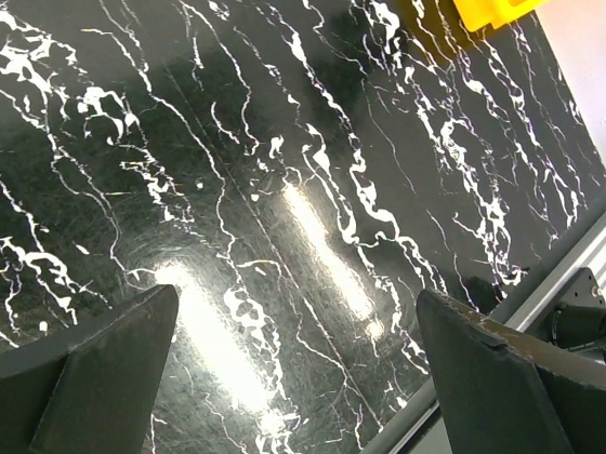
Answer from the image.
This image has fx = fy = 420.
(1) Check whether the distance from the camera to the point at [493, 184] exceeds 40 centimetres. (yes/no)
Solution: Yes
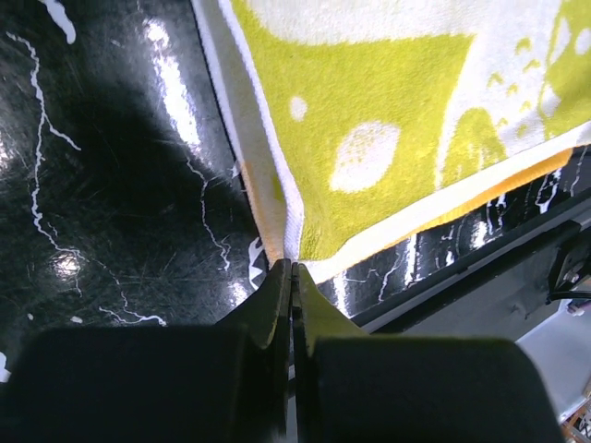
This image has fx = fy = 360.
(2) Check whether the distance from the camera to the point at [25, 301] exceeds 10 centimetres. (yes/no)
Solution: Yes
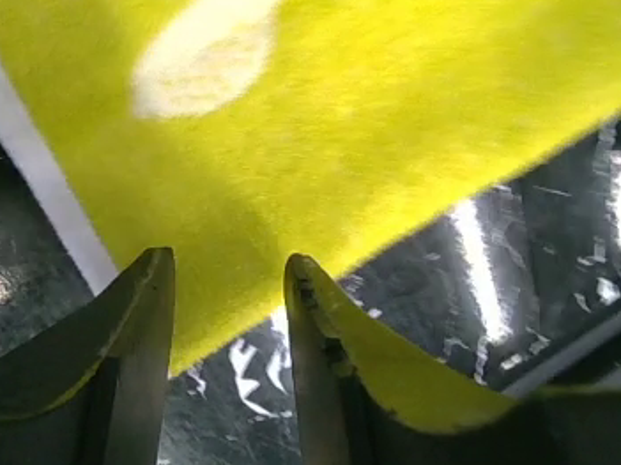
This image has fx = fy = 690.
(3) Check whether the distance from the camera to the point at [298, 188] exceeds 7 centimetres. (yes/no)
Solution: Yes
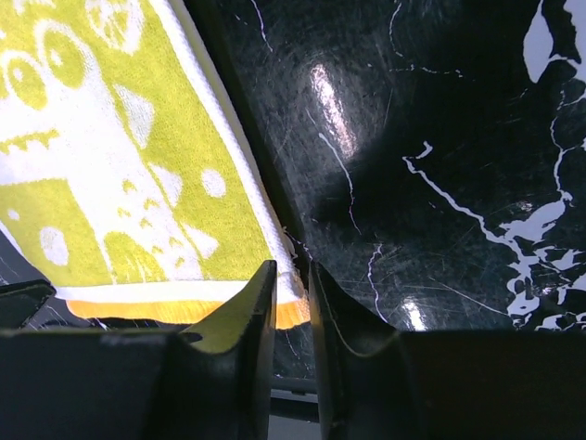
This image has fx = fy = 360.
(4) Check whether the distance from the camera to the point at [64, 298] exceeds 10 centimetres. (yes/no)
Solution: Yes
